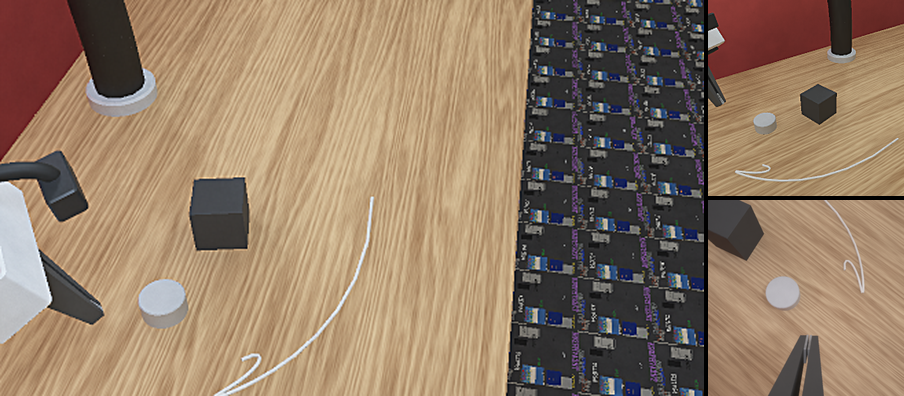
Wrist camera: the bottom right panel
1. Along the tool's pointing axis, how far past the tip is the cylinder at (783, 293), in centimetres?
I'd say 7.2 centimetres.
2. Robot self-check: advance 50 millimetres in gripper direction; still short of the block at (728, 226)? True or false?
True.
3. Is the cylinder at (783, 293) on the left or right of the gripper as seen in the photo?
Left, I think.
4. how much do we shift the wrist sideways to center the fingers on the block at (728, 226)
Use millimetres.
Looks like 104 millimetres left.
